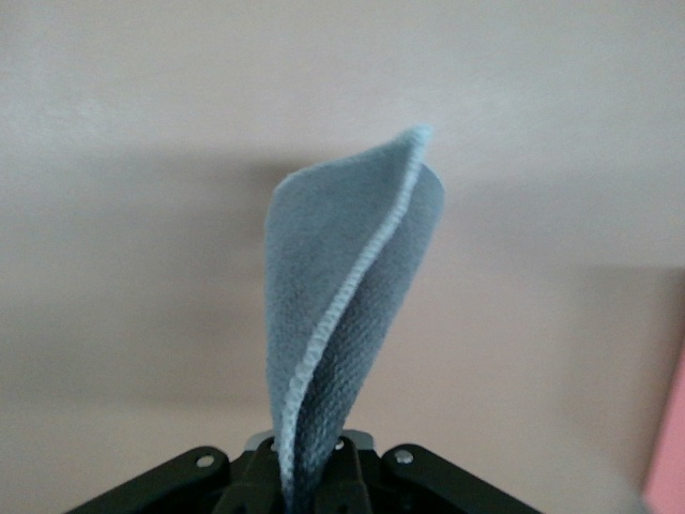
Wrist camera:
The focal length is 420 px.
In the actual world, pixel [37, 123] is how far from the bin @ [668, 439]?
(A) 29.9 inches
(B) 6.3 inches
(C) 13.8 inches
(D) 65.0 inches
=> (A)
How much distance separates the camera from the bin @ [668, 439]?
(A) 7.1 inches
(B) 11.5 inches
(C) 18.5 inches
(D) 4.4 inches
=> (C)
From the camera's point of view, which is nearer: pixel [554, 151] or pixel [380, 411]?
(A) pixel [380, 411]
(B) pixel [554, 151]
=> (B)
